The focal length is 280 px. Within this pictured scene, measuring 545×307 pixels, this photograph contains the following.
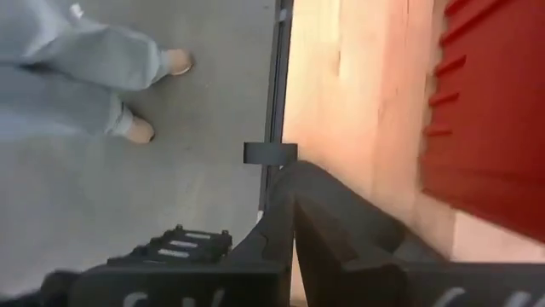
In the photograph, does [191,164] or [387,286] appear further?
[191,164]

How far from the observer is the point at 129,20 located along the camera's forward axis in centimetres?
101.3

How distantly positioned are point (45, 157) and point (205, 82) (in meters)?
0.695

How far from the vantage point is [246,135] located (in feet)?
3.141

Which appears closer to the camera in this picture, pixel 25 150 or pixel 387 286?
pixel 387 286

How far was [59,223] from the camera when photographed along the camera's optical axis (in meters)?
1.034

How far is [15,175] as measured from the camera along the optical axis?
1065 mm

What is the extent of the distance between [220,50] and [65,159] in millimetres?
722

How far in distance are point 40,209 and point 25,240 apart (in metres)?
0.135

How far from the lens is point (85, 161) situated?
1027 millimetres

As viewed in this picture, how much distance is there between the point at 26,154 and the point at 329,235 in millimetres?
1381

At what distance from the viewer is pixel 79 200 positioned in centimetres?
102.6

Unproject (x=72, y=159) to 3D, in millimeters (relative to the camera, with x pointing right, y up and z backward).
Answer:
(-750, -19, -1034)

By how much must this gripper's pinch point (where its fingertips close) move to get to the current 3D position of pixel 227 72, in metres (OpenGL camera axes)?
(-0.161, 0.309, -0.862)

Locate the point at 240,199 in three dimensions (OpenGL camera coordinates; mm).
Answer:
(-103, -155, -952)

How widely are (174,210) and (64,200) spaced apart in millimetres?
444

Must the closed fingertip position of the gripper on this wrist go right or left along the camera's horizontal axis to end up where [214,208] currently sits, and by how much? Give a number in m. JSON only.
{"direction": "left", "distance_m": 0.207}

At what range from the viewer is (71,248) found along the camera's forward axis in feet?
3.361

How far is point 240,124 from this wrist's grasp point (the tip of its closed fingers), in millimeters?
868

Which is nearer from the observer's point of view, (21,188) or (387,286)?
(387,286)

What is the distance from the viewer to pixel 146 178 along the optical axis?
995 mm

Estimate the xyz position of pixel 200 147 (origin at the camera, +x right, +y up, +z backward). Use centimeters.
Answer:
(-24.8, 2.5, -97.6)

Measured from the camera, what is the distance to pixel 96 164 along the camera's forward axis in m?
1.022

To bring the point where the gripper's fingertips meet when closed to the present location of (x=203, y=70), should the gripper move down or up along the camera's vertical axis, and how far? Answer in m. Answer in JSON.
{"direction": "up", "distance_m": 0.318}

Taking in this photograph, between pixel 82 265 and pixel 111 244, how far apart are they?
5.68 inches
